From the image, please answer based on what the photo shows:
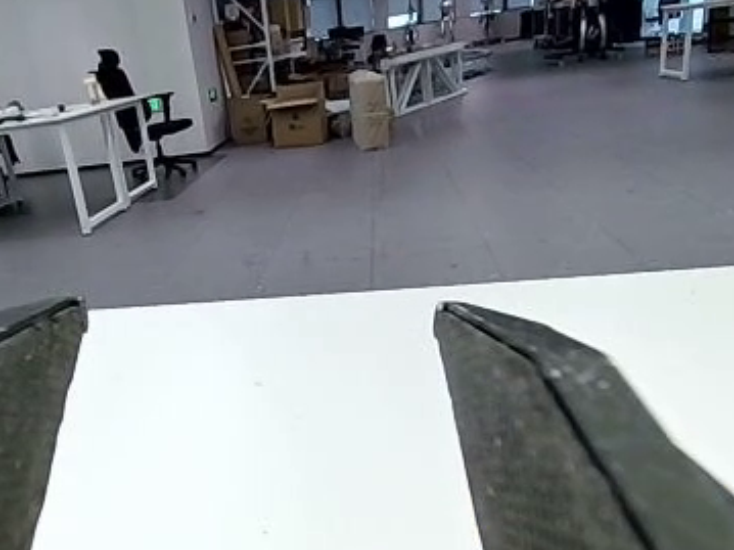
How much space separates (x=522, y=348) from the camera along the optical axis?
0.254ft

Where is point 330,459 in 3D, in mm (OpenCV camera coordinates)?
(-19, 93, 310)

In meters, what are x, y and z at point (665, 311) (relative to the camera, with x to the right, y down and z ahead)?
(0.189, 0.024, 0.433)

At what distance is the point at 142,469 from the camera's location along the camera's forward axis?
30.8 cm

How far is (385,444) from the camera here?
12.55 inches

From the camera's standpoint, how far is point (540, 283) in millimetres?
486

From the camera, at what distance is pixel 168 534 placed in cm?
26.6

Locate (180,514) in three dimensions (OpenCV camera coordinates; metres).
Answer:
(-0.086, 0.112, 0.277)

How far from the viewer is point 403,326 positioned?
1.435ft

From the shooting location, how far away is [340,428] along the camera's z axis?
33.4 centimetres

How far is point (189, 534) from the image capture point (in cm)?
26.5

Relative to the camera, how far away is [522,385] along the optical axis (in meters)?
0.075
